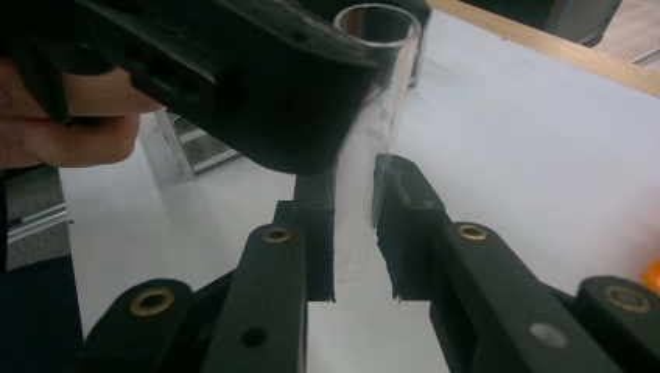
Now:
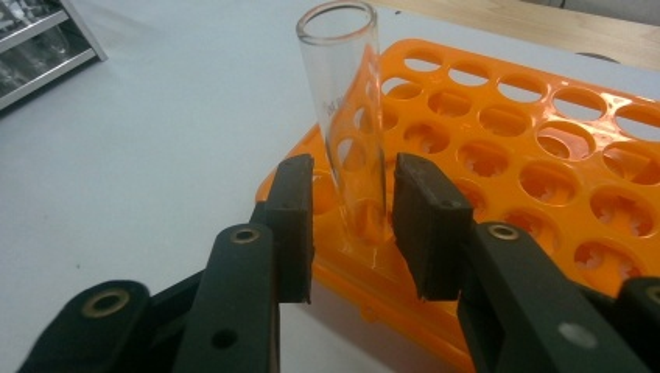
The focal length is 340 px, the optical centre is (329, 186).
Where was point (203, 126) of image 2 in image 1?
[517, 165]
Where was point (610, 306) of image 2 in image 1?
on the gripper
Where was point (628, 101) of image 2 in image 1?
out of view
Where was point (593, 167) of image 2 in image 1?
out of view
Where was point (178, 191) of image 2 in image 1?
[510, 211]
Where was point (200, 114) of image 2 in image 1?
[512, 154]
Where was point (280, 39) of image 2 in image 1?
[571, 109]
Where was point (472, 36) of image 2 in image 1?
out of view
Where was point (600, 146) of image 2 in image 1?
out of view
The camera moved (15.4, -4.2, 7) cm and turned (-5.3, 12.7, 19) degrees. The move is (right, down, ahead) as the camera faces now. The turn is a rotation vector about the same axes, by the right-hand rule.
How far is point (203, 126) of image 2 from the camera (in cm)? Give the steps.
Same point in image 1: (517, 165)
Lens distortion: small
Without the rotation = (517, 165) rotated by (5.3, -12.7, -19) degrees = (411, 92)
Shift in x = 411 - 203 = 208 px
Pixels from centre = 411 - 329 = 82 px
Depth = (focal length * move right - pixels from centre * move ahead) / shift = (340 * 15.4 - 82 * 7) / 208 = (5236 - 574) / 208 = 4662 / 208 = 22.4 cm
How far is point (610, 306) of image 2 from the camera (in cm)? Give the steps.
Same point in image 1: it moves with the camera, so can't triangulate
Depth ≈ 6.2 cm
